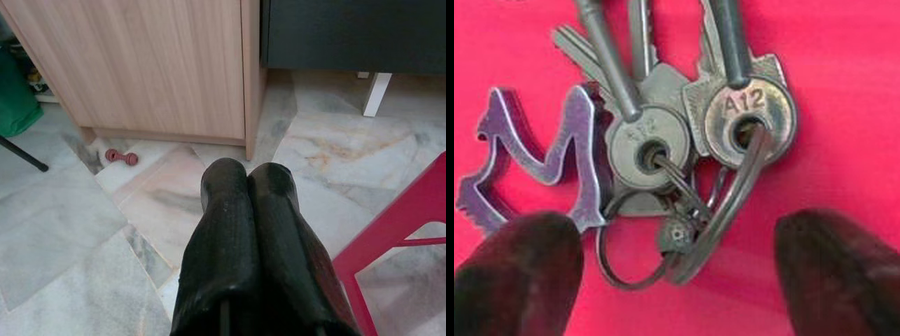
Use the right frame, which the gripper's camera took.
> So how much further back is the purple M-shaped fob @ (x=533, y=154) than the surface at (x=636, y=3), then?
0.8 inches
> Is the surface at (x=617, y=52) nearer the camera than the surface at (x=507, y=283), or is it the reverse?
The surface at (x=507, y=283)
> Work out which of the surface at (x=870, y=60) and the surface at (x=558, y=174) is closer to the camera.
The surface at (x=870, y=60)
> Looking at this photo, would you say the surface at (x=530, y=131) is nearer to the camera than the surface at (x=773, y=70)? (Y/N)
N
